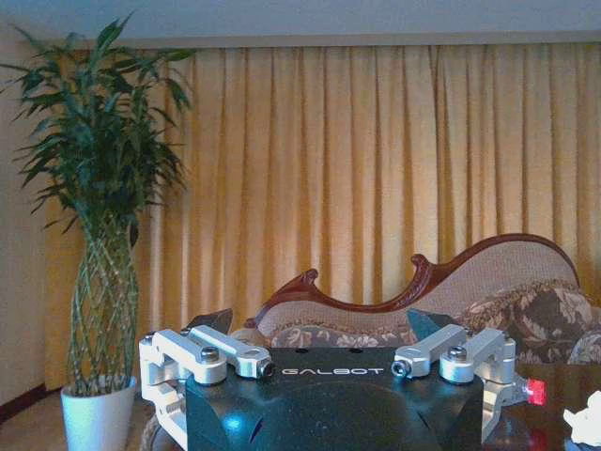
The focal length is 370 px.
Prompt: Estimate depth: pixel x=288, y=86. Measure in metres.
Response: 2.490 metres

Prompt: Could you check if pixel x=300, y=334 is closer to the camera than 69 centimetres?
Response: no

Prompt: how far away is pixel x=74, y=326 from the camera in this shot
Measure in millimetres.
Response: 1770 millimetres

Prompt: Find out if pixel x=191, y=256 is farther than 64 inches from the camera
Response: yes

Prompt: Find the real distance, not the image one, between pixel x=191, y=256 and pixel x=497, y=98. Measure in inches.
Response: 91.3 inches

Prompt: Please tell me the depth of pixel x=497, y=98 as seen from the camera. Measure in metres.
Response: 2.474 metres

